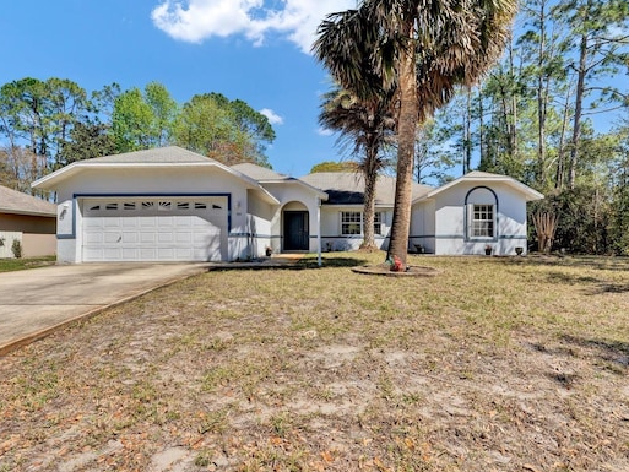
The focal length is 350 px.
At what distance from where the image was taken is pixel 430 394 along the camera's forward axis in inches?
114

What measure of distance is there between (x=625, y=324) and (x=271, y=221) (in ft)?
52.6

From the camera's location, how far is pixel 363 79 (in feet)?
32.3

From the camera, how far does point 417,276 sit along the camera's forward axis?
917cm

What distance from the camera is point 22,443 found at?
2474 millimetres

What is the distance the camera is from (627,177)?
663 inches

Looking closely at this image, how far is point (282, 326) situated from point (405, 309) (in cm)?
207

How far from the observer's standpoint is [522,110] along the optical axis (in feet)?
86.0

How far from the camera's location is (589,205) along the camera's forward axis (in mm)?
16238

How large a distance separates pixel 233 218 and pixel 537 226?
49.1 feet

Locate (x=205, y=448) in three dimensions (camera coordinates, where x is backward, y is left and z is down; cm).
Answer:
(-232, 69, 136)

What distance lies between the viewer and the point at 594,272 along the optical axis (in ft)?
31.3

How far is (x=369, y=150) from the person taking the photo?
16642 millimetres

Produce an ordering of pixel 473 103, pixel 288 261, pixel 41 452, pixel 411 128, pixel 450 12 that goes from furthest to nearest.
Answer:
pixel 473 103 → pixel 288 261 → pixel 411 128 → pixel 450 12 → pixel 41 452

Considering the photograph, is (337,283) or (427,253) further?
(427,253)

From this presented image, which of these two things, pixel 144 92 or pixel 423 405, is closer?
pixel 423 405

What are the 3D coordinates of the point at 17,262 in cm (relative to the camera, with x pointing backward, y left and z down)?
(-1497, 1187, 108)

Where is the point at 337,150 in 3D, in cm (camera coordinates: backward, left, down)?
(-1618, -114, -400)

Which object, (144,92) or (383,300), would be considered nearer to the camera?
(383,300)

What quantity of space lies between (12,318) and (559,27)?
27.5 m

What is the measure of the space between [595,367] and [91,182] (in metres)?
16.2

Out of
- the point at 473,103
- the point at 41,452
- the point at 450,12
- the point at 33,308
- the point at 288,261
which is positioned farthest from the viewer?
the point at 473,103

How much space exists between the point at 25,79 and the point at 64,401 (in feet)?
144
